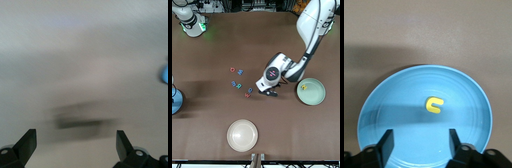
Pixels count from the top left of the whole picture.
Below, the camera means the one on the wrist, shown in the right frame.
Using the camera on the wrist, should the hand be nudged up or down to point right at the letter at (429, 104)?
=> up
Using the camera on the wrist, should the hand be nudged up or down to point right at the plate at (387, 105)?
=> up
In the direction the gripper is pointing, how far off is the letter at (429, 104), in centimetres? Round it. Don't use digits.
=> four centimetres
